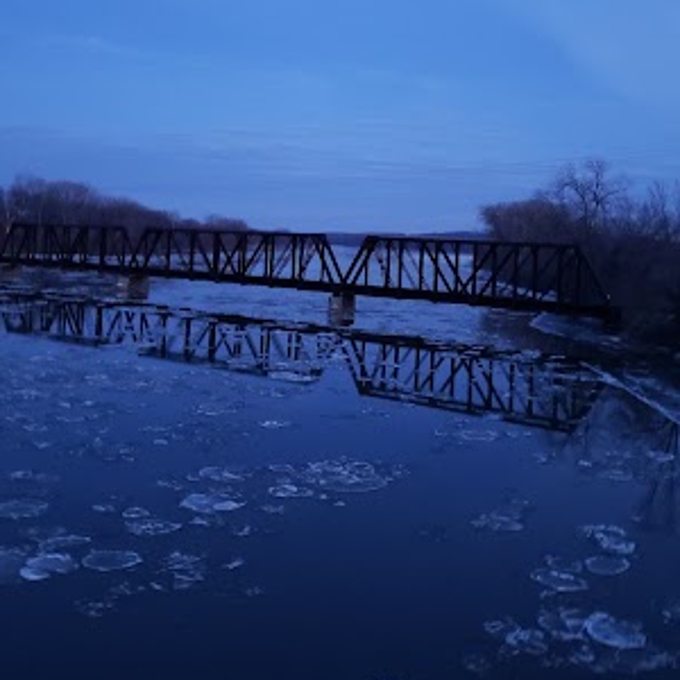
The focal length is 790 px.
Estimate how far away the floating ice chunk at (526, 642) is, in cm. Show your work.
Edge pixels: (504, 638), (548, 646)
True span ~ 37.1 cm
Apparent span = sqrt((548 - 504)**2 + (646 - 638)**2) = 45 px
Distance = focal length * true span / apparent span = 790 * 37.1 / 45 = 651.3 cm
